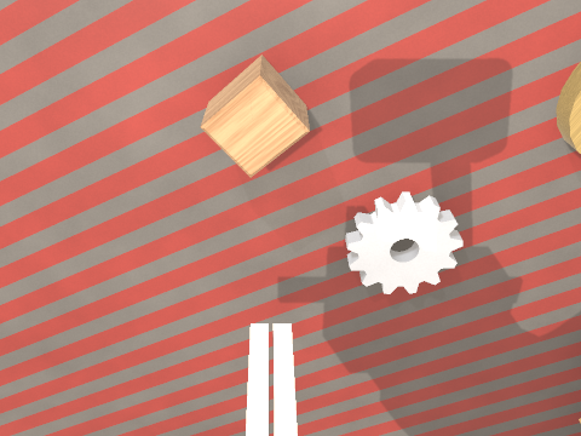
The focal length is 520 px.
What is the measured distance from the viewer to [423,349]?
11.82 inches

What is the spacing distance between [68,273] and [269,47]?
0.15 m

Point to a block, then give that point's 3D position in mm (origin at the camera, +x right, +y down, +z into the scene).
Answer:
(256, 116), at (-13, -37, 192)

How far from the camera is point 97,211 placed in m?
0.25

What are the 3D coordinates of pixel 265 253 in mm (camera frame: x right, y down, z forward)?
(-13, 18, 263)

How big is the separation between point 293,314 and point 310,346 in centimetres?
2.6

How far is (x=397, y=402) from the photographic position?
1.062 ft

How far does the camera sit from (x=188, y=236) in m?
0.26

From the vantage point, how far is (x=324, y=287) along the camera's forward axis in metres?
0.28

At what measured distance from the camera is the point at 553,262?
10.62 inches

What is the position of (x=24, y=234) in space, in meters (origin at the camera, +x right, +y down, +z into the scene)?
(-0.132, 0.008, 0.254)

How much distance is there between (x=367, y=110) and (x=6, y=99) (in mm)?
155

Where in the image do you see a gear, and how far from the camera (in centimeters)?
(397, 227), 24.6 centimeters

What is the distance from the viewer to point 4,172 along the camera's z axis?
0.24 meters

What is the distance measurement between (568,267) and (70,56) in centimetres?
25.4

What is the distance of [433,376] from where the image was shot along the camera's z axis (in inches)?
12.28
